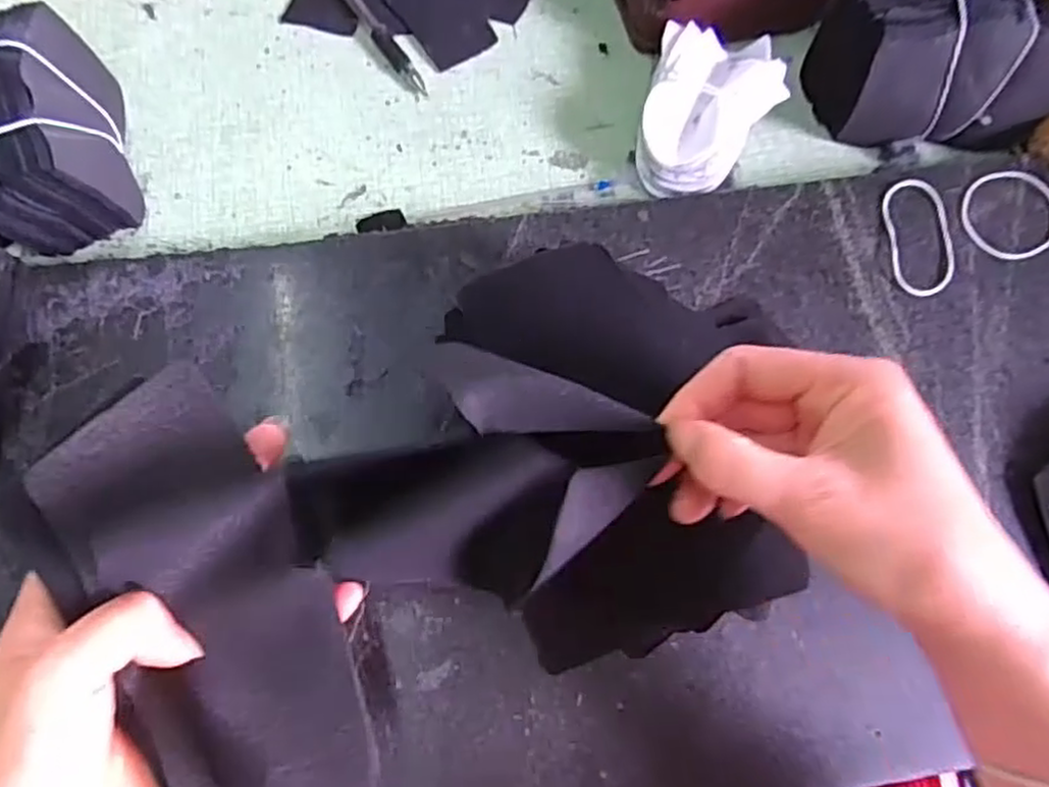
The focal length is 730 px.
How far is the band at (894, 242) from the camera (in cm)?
39.7
